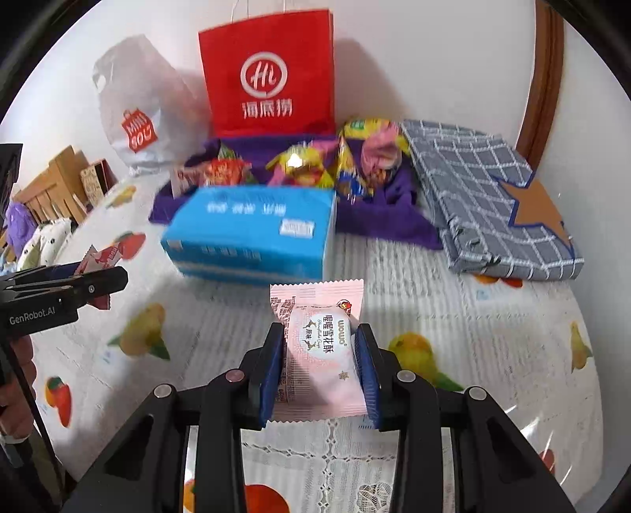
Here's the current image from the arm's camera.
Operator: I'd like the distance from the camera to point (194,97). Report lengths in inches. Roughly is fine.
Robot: 14 in
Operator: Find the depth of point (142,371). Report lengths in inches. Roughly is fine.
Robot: 6 in
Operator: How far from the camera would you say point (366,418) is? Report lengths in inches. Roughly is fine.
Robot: 6 in
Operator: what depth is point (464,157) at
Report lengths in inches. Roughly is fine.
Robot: 13 in
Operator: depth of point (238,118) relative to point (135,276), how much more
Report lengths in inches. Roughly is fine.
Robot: 5 in
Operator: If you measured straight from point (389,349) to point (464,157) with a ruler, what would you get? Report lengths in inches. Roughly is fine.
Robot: 14 in
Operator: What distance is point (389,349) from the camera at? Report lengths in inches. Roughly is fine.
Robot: 7 in
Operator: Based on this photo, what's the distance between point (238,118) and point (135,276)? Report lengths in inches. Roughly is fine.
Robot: 13 in
